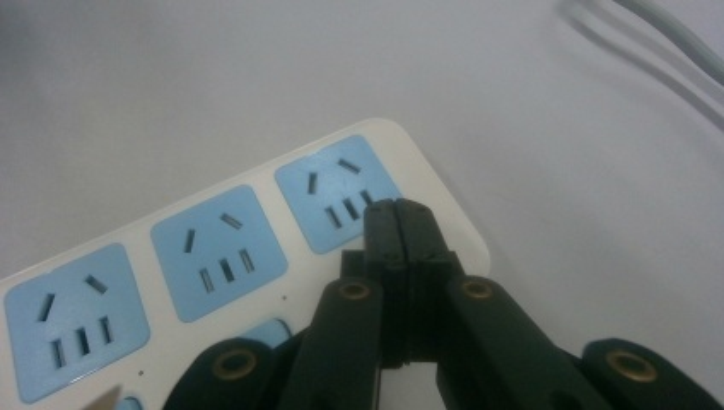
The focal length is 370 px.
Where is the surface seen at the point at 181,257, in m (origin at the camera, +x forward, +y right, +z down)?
(0.112, -0.054, 0.016)

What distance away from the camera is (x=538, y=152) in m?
0.165

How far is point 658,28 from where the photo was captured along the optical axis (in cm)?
18.9

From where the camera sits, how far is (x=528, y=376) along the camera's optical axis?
51mm

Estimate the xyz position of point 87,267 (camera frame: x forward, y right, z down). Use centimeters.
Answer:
(11.0, -8.2, 1.9)

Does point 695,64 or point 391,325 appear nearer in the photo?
point 391,325

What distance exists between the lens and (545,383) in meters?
0.050

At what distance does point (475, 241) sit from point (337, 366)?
0.076 metres

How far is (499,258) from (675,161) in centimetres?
9.7

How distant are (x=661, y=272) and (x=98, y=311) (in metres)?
0.196

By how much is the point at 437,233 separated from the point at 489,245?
0.070 m

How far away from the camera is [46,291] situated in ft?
0.352

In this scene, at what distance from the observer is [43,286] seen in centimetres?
10.8

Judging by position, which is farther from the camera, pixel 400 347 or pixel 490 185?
pixel 490 185

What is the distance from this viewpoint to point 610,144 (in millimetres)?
167

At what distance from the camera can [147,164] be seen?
16.0cm

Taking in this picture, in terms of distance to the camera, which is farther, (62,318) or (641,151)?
(641,151)

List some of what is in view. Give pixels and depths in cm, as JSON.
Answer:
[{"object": "top blue socket", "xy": [337, 192], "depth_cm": 12.2}]
